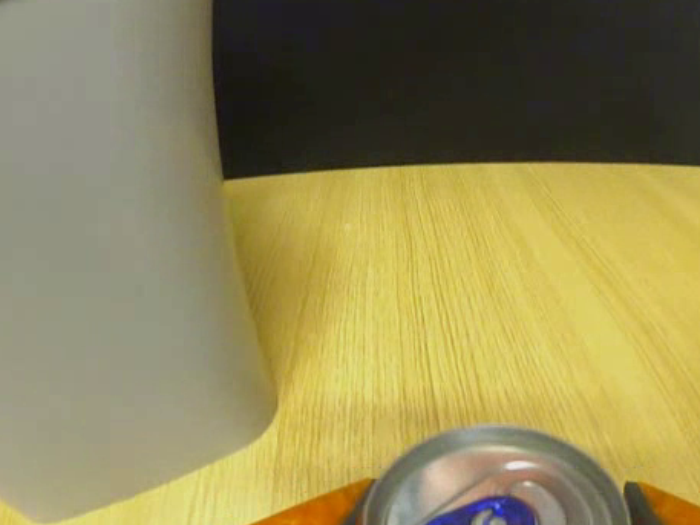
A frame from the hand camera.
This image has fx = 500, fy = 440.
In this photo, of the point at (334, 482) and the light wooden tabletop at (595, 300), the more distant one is the light wooden tabletop at (595, 300).
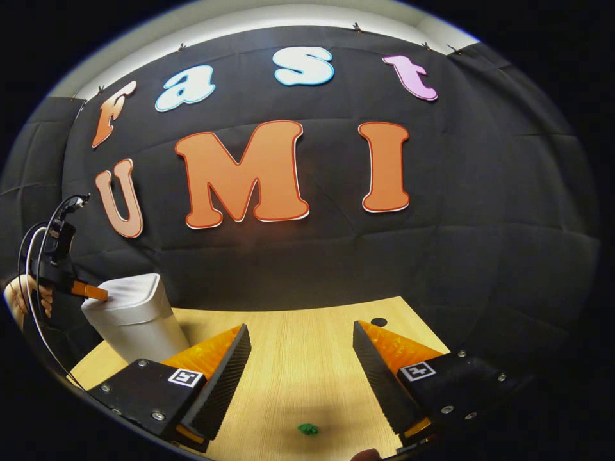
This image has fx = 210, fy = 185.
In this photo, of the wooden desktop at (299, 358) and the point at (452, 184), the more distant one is the point at (452, 184).
